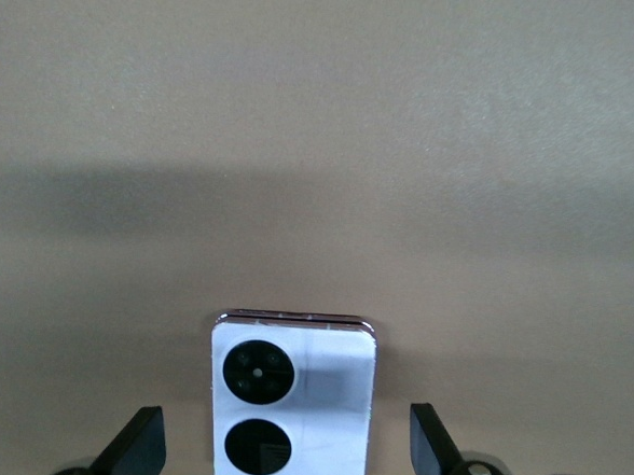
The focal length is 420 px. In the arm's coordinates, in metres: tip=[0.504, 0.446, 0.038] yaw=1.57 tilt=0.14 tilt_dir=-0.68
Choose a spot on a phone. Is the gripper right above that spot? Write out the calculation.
Phone: at (292, 401)
Going straight down, the gripper lands at: (294, 385)
Gap right in the image ~ -0.001 m
Gap up in the image ~ -0.008 m
Image right, in the arm's axes = (cos(yaw), sin(yaw)) = (cos(1.57), sin(1.57)) = (0.001, 1.000)
Image up, in the arm's axes = (-sin(yaw), cos(yaw)) = (-1.000, 0.001)
Move = gap right * image right + gap up * image up = -0.001 * (0.001, 1.000) + (-0.008) * (-1.000, 0.001) = (0.008, -0.001) m
Target = tip + move = (0.504, 0.446) + (0.008, -0.001) = (0.512, 0.445) m
Distance to move = sqrt(0.008**2 + (-0.001)**2) = 0.008 m
Lined up (within 0.02 m)? 0.008 < 0.02, so yes
